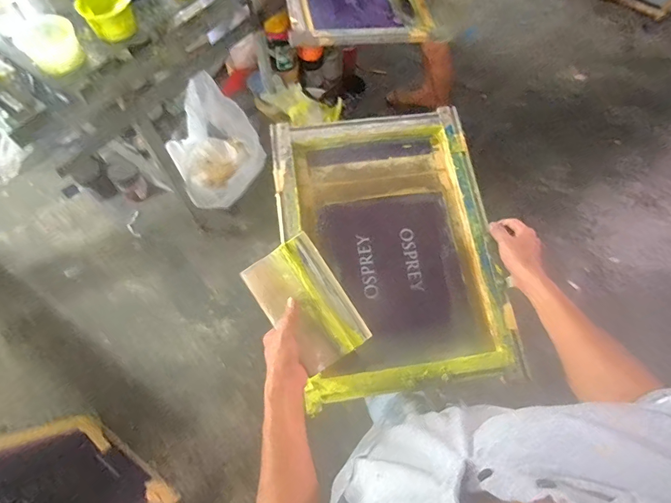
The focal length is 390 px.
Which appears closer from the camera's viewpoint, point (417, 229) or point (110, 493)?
point (417, 229)

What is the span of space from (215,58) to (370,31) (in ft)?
2.53

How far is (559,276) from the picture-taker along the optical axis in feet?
5.18

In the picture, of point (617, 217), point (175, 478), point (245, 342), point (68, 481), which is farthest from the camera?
point (617, 217)

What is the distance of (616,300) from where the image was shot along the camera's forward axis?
152.2 centimetres

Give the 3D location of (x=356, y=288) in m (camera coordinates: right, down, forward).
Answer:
(0.042, 0.069, 0.740)

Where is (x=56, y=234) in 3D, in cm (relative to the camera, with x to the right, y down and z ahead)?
(-110.6, -6.7, 163.5)

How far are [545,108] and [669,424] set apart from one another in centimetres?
214.7

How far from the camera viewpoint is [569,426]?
27.7 centimetres

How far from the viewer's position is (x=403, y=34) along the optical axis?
45.90 inches

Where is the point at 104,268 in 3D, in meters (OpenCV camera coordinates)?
(-0.897, 0.065, 1.595)

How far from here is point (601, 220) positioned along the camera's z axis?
168.1 cm

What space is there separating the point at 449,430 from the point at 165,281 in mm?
1418

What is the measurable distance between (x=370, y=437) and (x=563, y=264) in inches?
51.38

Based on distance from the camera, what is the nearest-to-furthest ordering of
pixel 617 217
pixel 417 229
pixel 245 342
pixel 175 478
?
pixel 417 229 → pixel 175 478 → pixel 245 342 → pixel 617 217

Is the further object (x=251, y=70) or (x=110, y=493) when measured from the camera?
(x=251, y=70)

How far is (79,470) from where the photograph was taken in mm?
1101

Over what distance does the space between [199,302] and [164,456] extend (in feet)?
1.74

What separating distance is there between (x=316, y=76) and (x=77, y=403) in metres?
1.49

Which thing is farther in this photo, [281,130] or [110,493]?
[110,493]

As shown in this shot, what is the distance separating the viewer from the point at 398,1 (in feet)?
4.13

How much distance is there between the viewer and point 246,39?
149.8 centimetres

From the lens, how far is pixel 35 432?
114.0 centimetres
